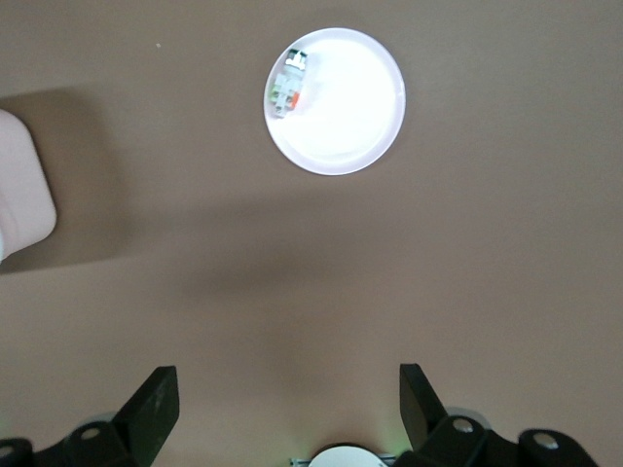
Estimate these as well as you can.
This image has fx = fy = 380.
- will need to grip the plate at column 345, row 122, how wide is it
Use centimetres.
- Just about 18.6 centimetres.
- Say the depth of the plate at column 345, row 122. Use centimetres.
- Roughly 51.4 centimetres from the viewpoint.
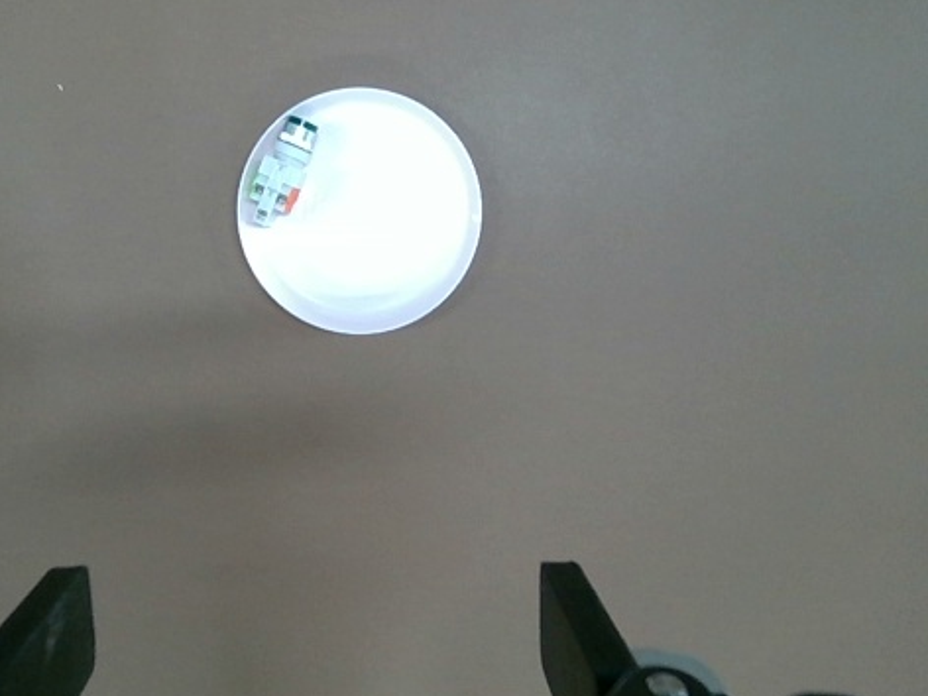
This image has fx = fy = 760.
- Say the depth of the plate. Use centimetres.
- Roughly 59.2 centimetres from the viewpoint.
